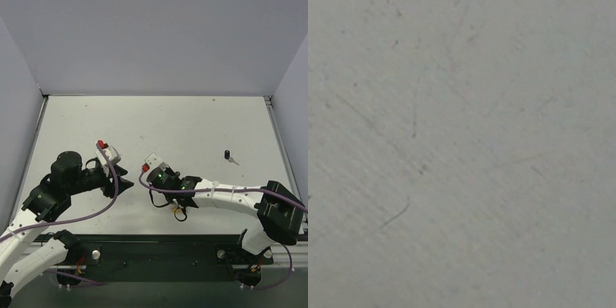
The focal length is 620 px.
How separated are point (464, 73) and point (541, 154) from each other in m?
0.051

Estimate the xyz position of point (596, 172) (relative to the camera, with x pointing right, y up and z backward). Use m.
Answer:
(0.063, -0.009, -0.293)

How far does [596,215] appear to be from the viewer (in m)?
0.284

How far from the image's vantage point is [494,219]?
261 mm

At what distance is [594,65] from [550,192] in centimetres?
7.8

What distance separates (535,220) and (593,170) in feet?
0.141

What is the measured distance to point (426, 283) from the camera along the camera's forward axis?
238 mm

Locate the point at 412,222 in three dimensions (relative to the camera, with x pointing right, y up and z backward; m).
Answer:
(-0.020, -0.027, -0.245)

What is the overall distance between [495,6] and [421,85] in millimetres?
62

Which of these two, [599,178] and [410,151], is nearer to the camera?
[410,151]

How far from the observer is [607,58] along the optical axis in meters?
0.322

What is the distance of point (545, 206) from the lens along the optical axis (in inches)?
10.80

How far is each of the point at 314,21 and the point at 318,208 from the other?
81 millimetres

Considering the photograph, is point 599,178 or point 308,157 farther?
point 599,178

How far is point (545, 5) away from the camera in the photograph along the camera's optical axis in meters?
0.319

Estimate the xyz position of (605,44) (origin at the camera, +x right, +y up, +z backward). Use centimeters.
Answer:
(7.3, 5.5, -32.6)

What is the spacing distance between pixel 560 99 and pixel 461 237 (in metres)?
0.090

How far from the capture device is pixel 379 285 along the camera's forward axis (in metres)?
0.230

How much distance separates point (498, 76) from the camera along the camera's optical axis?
0.290 metres

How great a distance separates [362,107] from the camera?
25.4cm
